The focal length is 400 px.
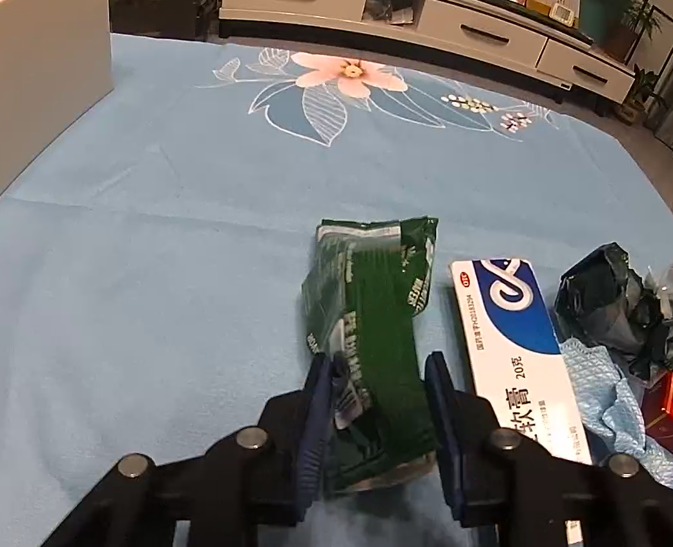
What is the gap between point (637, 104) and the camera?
1.677m

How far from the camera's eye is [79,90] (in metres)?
0.224

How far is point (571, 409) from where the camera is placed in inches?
5.00

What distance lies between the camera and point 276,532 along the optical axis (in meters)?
0.109

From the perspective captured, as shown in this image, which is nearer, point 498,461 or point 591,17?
point 498,461

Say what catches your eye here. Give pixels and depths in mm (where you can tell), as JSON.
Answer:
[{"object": "TV cabinet", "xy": [425, 25], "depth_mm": 1382}, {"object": "white box", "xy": [5, 96]}, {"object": "green foil wrapper", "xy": [373, 316], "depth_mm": 118}, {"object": "blue flowered tablecloth", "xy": [134, 238], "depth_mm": 178}, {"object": "black crumpled bag", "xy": [612, 303], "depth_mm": 145}]

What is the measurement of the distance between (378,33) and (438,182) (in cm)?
150.0

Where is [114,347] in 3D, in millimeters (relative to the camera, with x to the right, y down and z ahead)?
(-91, 30, 141)

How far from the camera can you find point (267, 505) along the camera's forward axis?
0.065 meters

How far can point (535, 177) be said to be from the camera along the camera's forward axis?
272 mm

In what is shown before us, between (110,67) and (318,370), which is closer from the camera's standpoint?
(318,370)

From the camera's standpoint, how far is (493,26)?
135.3 cm

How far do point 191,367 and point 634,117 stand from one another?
253.3 cm

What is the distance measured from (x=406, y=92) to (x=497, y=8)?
1483mm

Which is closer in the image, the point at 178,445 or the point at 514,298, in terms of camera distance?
the point at 178,445

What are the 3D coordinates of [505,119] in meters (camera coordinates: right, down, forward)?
(0.155, -0.144, 0.327)

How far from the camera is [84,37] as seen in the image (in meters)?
0.202

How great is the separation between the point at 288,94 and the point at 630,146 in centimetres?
200.9
